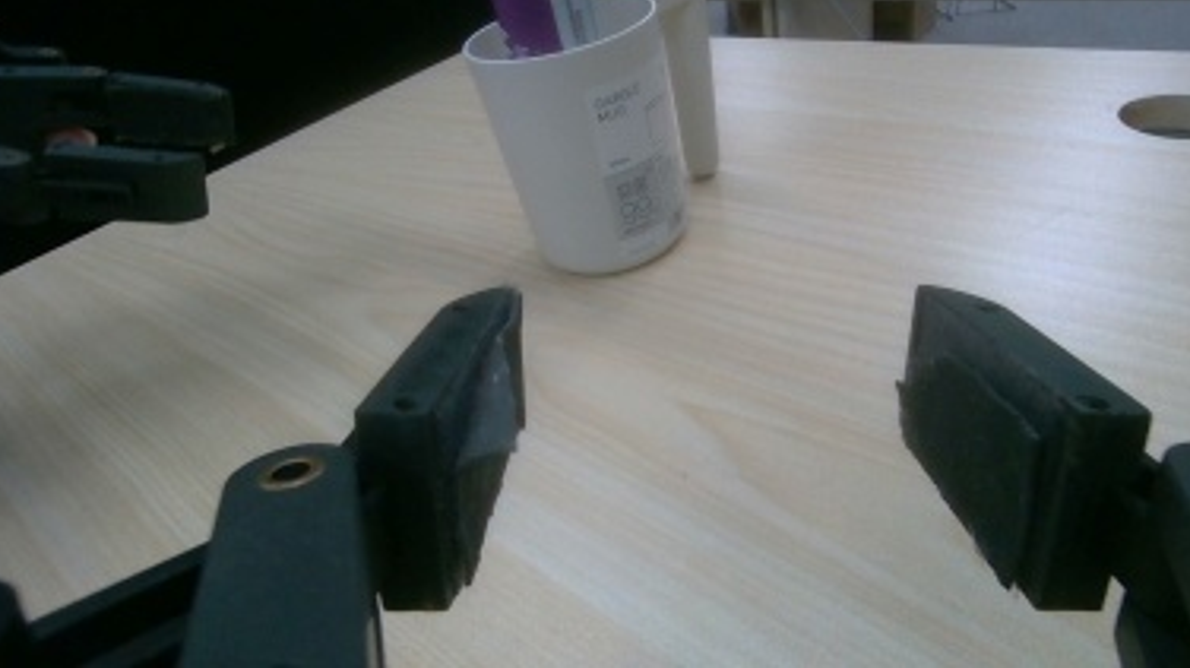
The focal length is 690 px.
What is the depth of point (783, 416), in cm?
21.4
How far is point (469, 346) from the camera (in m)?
0.082
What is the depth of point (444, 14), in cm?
101.3
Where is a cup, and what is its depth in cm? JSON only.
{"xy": [580, 106], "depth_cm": 24.3}
